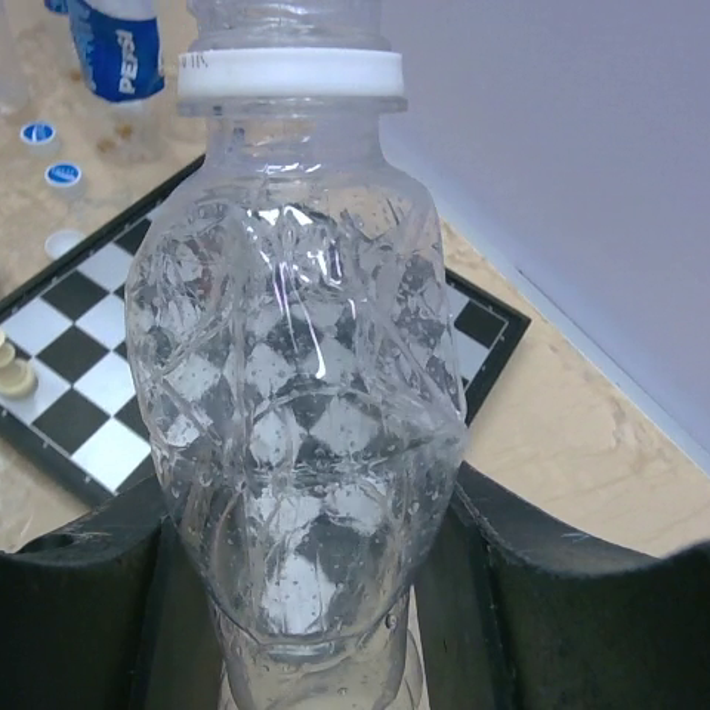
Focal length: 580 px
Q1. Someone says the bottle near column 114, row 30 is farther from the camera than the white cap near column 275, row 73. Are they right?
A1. yes

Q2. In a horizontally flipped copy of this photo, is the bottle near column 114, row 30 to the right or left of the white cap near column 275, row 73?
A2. right

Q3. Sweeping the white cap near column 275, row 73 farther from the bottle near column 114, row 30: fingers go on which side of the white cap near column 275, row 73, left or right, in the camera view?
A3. left

